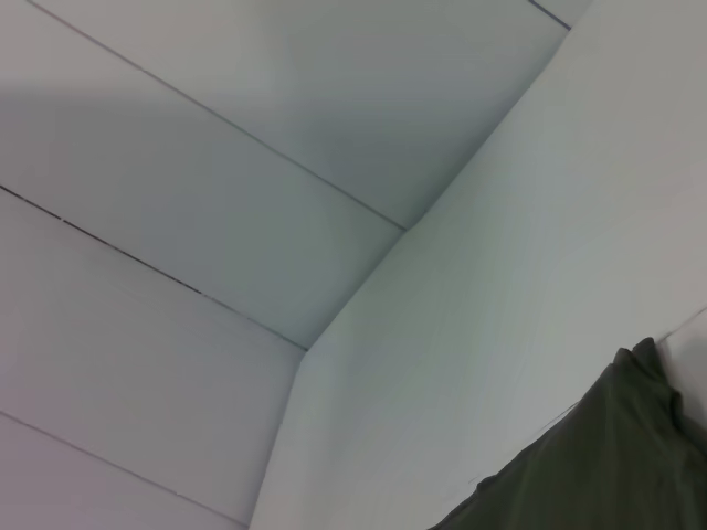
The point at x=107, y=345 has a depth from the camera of 114.1 cm.
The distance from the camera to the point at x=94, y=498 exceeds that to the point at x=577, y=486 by 57.1 cm.
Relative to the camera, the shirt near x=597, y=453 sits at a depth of 41.4 cm.
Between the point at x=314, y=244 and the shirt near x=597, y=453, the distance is 81.7 cm.
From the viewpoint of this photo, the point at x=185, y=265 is 124.5 cm away.
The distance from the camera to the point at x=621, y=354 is 44.3 cm.
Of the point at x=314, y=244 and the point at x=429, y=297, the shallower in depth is the point at x=429, y=297.
